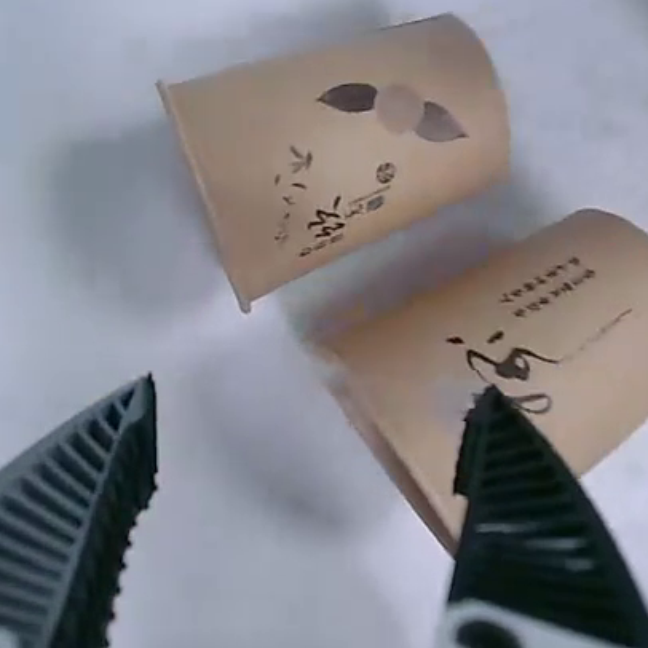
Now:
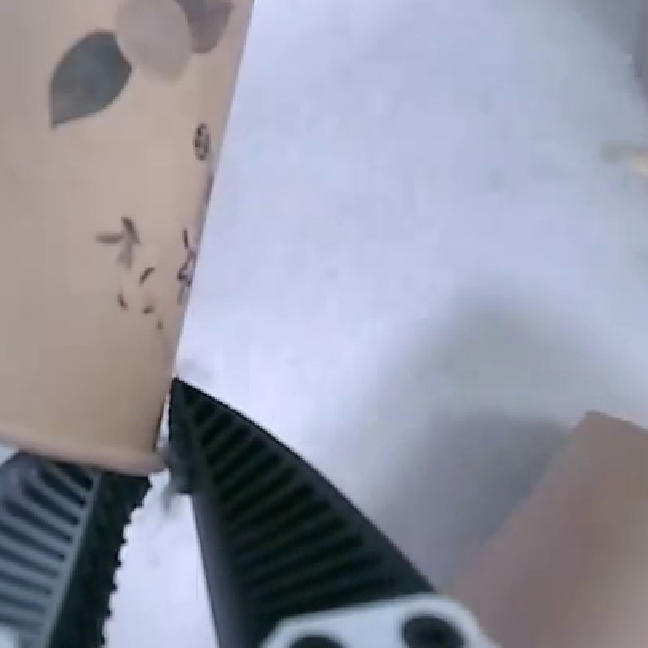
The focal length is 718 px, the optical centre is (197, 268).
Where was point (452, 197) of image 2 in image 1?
[548, 130]
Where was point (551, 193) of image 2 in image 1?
[616, 146]
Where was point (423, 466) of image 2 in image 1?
hidden
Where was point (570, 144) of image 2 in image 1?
[638, 117]
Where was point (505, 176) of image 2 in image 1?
[588, 126]
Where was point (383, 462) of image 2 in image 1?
hidden
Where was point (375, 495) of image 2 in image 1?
hidden
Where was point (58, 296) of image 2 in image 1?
[306, 76]
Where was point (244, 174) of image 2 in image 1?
hidden
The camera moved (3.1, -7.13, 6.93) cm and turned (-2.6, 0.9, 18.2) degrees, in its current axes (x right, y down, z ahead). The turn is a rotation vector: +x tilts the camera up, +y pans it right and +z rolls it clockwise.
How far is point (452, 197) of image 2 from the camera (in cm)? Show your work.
Same point in image 1: (548, 130)
Lens distortion: small
Without the rotation = (548, 130) rotated by (2.6, -0.9, -18.2) degrees = (473, -5)
Disparity in y = -5 − 197 = -202 px
Pixels from centre = -5 − 268 = -273 px
Depth = (focal length × move down − pixels from centre × move ahead) ÷ disparity = (718 × (-7.13) − (-273) × 6.93) ÷ (-202) = (-5119.34 − (-1891.89)) ÷ (-202) = -3227.45 ÷ (-202) = 16.0 cm
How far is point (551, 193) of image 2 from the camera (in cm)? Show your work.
Same point in image 1: (616, 146)
Lens distortion: small
Without the rotation = (616, 146) rotated by (2.6, -0.9, -18.2) degrees = (542, -10)
Disparity in y = -10 − 193 = -203 px
Pixels from centre = -10 − 268 = -278 px
Depth = (focal length × move down − pixels from centre × move ahead) ÷ disparity = (718 × (-7.13) − (-278) × 6.93) ÷ (-203) = (-5119.34 − (-1926.54)) ÷ (-203) = -3192.8 ÷ (-203) = 15.7 cm
